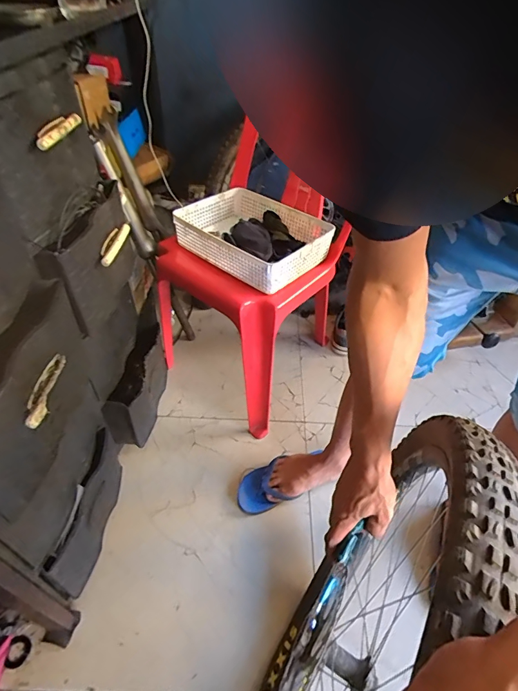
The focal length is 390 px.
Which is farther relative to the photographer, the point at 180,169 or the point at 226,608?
the point at 180,169

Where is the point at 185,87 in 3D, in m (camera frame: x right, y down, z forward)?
(-0.237, -0.830, 1.270)

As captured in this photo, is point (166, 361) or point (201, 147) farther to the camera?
point (201, 147)

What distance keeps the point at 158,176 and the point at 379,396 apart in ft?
3.530

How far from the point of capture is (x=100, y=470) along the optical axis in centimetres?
82.8

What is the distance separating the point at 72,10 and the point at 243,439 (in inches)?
39.94

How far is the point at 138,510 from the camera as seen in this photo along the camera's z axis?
92.8 centimetres

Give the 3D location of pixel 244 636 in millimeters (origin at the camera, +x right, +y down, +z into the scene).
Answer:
(-28, 569, 773)

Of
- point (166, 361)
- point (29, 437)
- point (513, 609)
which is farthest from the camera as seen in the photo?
point (166, 361)

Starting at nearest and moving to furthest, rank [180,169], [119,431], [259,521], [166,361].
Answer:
[259,521], [119,431], [166,361], [180,169]

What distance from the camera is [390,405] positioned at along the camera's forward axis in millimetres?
472

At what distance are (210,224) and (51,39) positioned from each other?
1.562ft

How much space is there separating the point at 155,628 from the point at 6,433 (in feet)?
1.847

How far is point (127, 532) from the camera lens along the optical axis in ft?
2.938

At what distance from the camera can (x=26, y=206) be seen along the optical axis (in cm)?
59.4

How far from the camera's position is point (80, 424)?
2.650ft

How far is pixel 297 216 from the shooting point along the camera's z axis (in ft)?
3.187

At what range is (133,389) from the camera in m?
0.975

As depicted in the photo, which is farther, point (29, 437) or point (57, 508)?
point (57, 508)

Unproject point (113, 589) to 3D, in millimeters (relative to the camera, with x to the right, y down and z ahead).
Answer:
(-304, 508, 822)

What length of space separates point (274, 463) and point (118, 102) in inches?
42.20

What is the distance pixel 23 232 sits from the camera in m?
0.589

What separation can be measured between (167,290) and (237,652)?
801 mm
